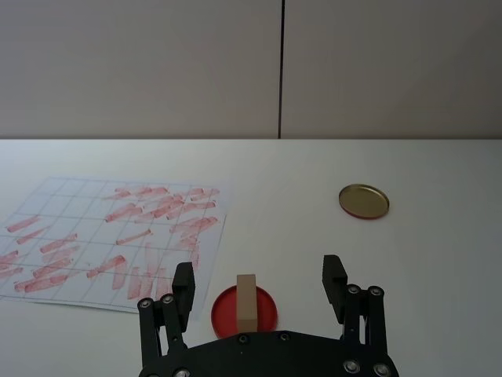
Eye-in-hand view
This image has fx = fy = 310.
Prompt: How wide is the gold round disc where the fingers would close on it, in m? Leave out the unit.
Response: 0.071

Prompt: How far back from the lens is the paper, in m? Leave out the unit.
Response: 0.387

